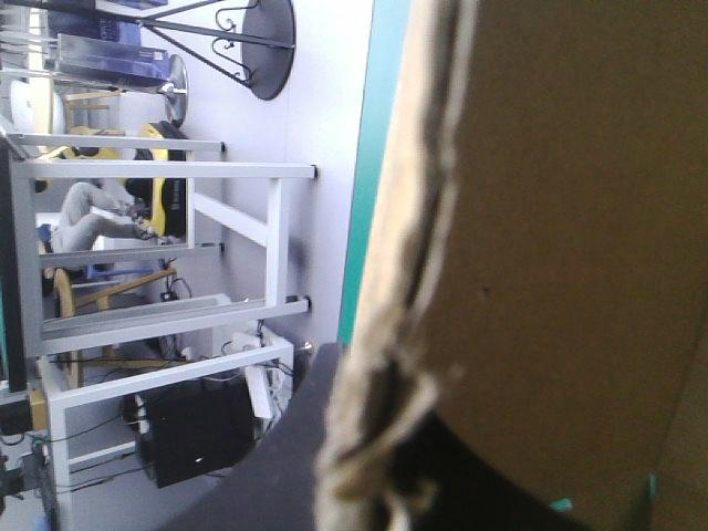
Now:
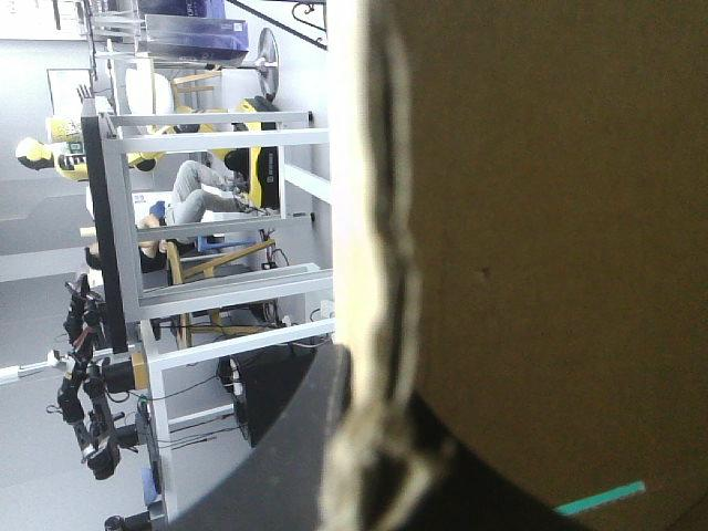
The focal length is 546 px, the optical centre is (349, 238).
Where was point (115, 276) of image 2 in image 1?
[16, 306]
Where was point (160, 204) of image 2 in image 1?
[46, 227]
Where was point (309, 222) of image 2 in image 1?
[217, 253]
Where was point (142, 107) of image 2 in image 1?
[31, 124]
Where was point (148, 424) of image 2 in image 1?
[44, 467]
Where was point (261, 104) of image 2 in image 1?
[167, 130]
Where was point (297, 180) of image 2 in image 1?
[207, 210]
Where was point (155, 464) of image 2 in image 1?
[53, 511]
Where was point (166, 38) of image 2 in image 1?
[80, 60]
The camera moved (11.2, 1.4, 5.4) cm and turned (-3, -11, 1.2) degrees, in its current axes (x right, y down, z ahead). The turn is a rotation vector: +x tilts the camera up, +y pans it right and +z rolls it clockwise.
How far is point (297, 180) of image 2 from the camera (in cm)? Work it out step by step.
In image 1: (207, 210)
Lens distortion: small
Without the rotation = (207, 210) rotated by (3, 11, -1.2) degrees = (314, 184)
Shift in x = 314 - 297 = 17 px
Pixels from centre = 314 - 349 = -35 px
Depth = (focal length * move right - pixels from centre * move ahead) / shift = (546 * 11.2 - (-35) * 5.4) / 17 = (6115.2 - (-189)) / 17 = 6304.2 / 17 = 370.8 cm
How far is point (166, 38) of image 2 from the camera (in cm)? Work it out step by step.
In image 1: (80, 60)
Lens distortion: small
Without the rotation = (80, 60) rotated by (3, 11, -1.2) degrees = (193, 46)
Shift in x = 193 - 166 = 27 px
Pixels from centre = 193 - 349 = -156 px
Depth = (focal length * move right - pixels from centre * move ahead) / shift = (546 * 11.2 - (-156) * 5.4) / 27 = (6115.2 - (-842.4)) / 27 = 6957.6 / 27 = 257.7 cm
